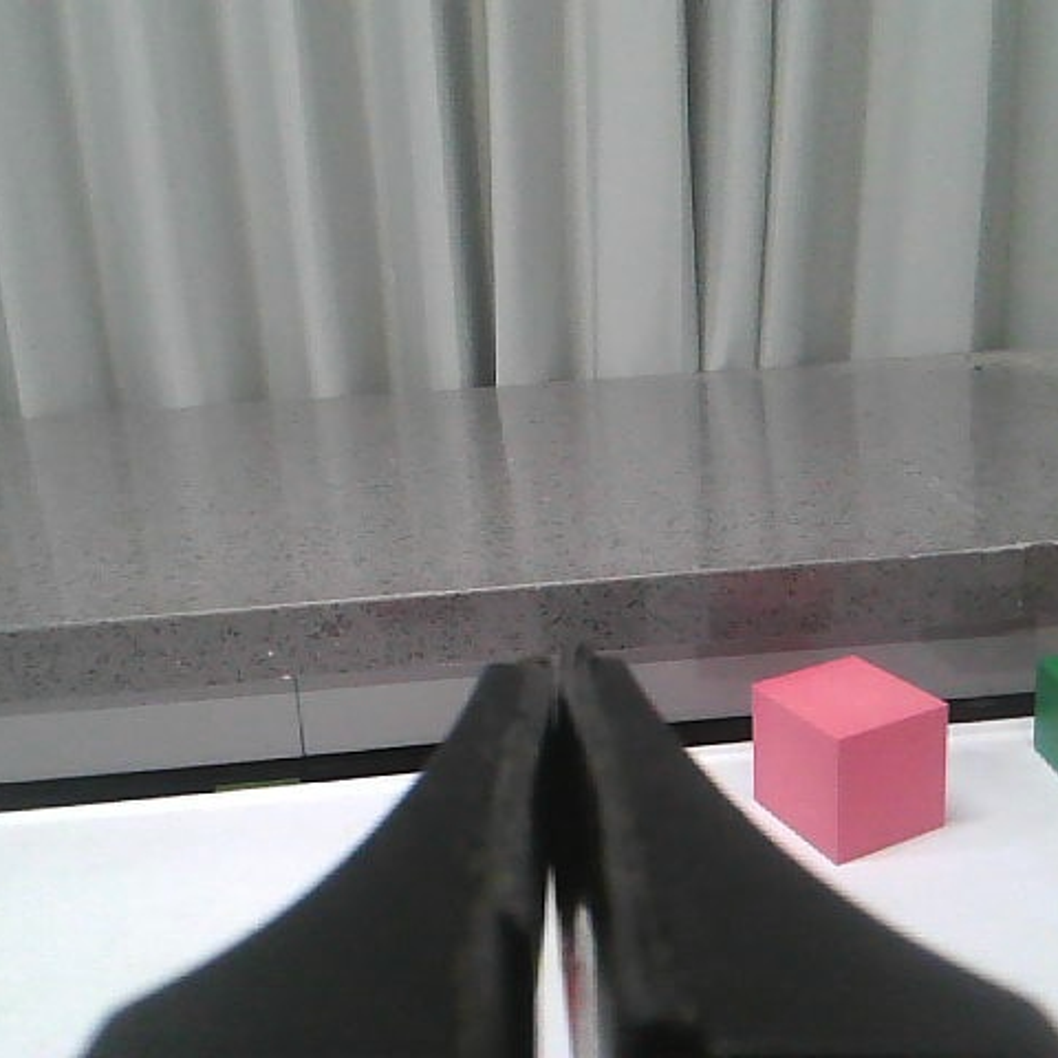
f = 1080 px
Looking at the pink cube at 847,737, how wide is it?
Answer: Close to 8.2cm.
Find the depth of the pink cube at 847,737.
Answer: Roughly 44.5cm.
